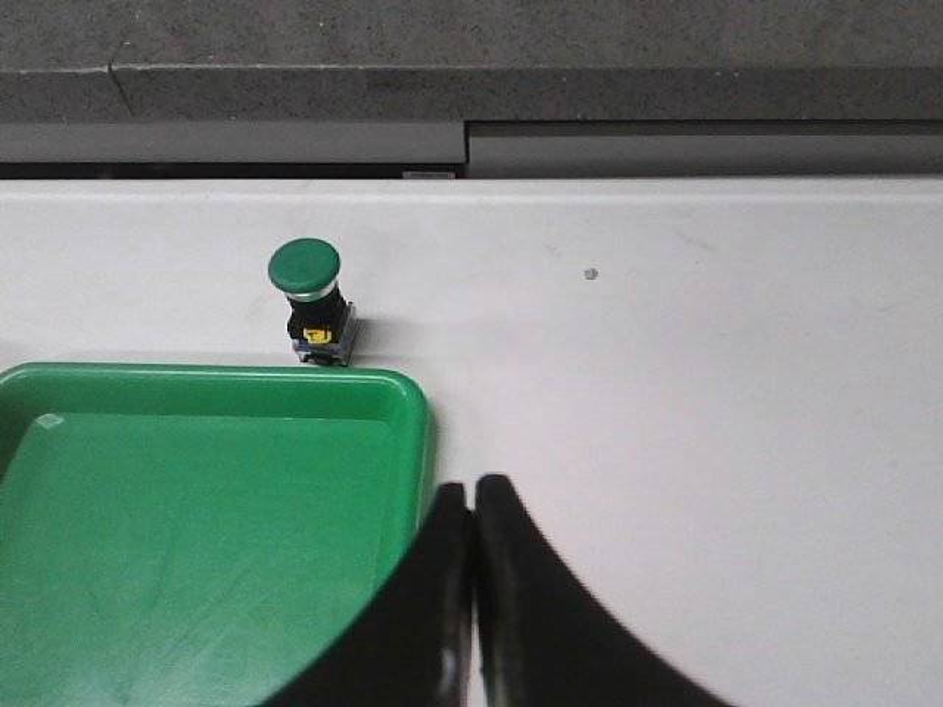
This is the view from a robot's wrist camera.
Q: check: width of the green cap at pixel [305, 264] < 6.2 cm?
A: Yes.
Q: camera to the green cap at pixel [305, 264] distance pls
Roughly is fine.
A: 39 cm.
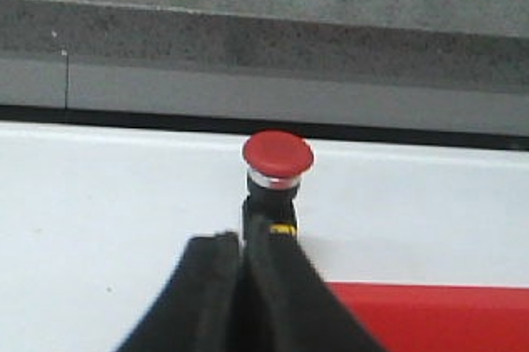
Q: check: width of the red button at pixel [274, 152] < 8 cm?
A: Yes.
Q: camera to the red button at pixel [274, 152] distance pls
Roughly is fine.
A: 44 cm.
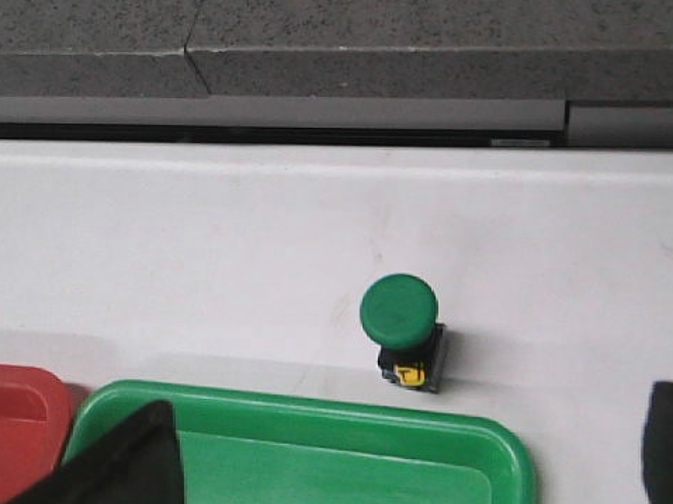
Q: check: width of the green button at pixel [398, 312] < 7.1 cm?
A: Yes.
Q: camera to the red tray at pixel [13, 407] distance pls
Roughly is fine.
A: 41 cm.
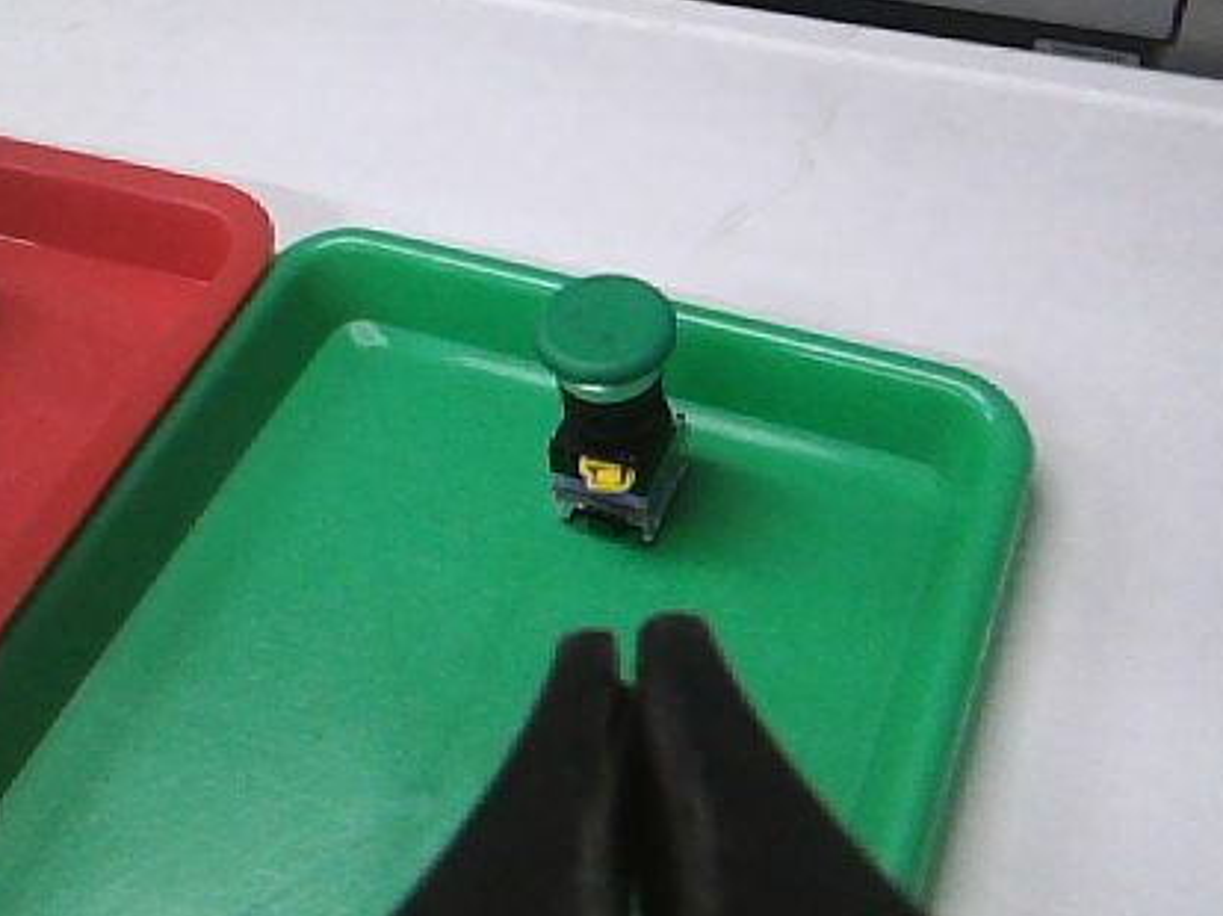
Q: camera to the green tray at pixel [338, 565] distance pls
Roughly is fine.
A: 43 cm.
